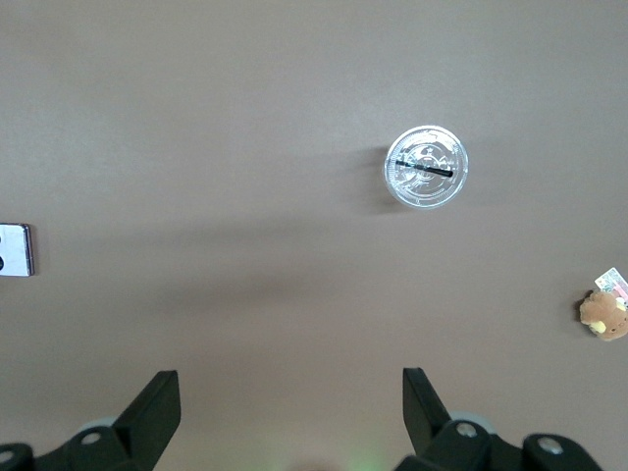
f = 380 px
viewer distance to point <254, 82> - 56.7 centimeters
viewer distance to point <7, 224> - 60.9 centimeters
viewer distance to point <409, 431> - 13.7 centimeters
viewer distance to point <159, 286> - 63.3 centimeters
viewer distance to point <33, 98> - 58.1 centimeters
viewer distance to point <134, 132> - 58.7 centimeters
